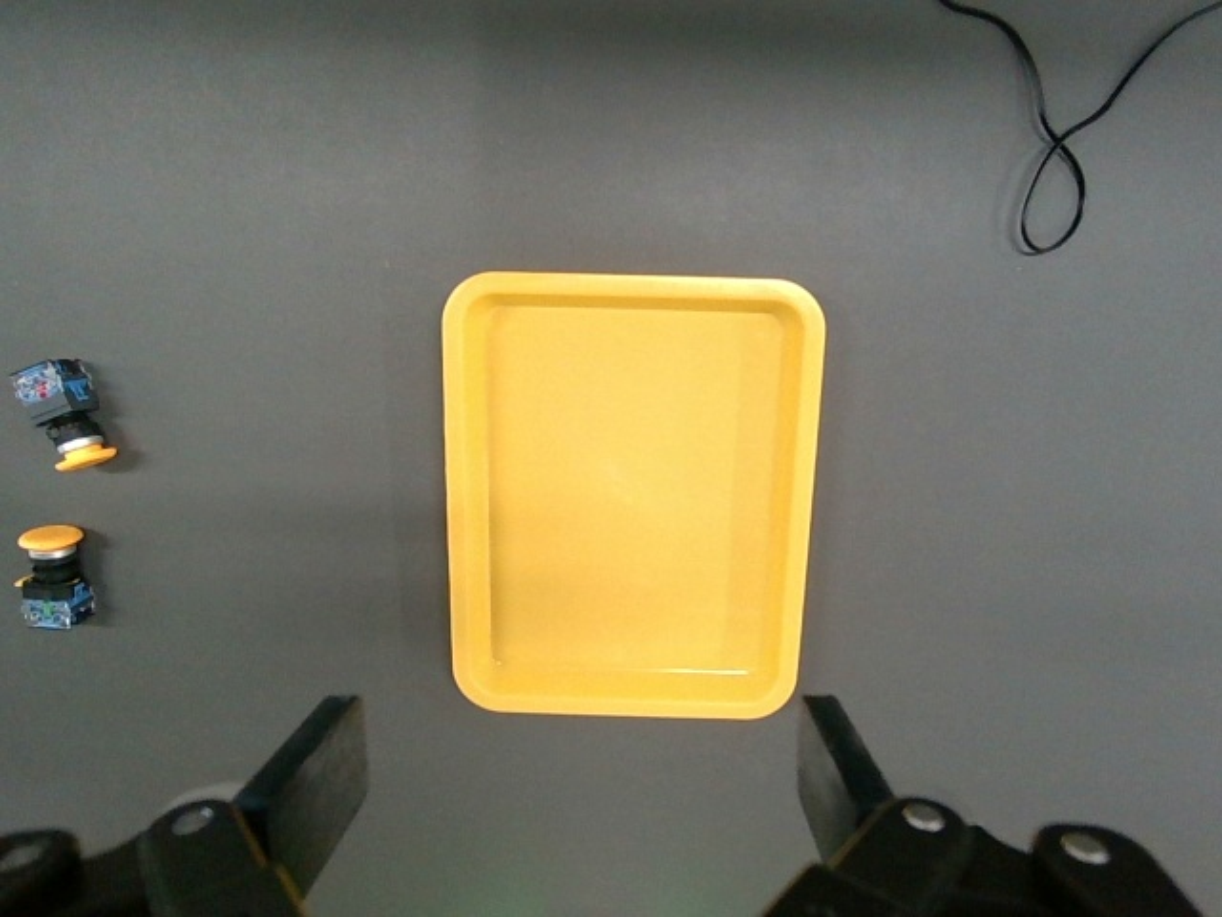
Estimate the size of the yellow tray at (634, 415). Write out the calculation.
True size ≈ 33.1 cm
Edge pixels: (624, 712), (635, 277)
Size in the image = sqrt((635 - 624)^2 + (712 - 277)^2) = 435 px
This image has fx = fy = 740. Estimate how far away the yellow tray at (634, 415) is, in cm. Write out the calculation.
Distance from the camera = focal length * true size / size in the image = 740 * 33.1 / 435 = 56.3 cm
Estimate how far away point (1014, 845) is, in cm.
62.1
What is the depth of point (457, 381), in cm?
51.9
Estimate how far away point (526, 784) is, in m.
0.622
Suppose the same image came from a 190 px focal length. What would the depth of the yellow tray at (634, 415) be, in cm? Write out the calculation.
Distance from the camera = focal length * true size / size in the image = 190 * 33.1 / 435 = 14.5 cm
